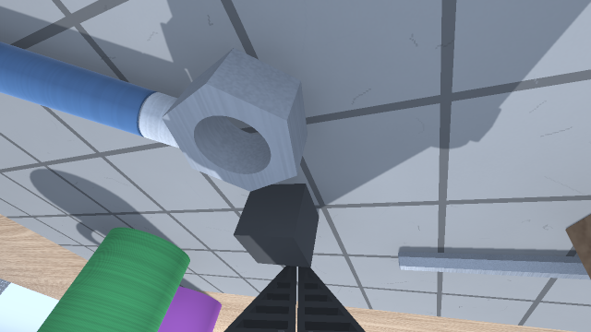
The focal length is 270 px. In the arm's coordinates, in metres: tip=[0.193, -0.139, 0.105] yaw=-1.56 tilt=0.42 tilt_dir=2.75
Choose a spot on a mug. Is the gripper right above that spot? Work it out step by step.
Mug: at (122, 286)
Spot straight below the gripper: (306, 227)
Offset right in the image ≈ -0.118 m
Offset up in the image ≈ -0.054 m
Image right, in the arm's axes = (cos(yaw), sin(yaw)) = (cos(-1.56), sin(-1.56)) = (0.011, -1.000)
Image up, in the arm's axes = (-sin(yaw), cos(yaw)) = (1.000, 0.011)
Move = offset right · image right + offset up · image up = -0.118 · (0.011, -1.000) + (-0.054) · (1.000, 0.011) = (-0.055, 0.117) m
Goal = tip + move = (0.193, -0.139) + (-0.055, 0.117) = (0.138, -0.022) m
Length of the move = √((-0.055)² + 0.117²) = 0.129 m
Lined up (within 0.02 m)? 0.129 ≥ 0.02, so no
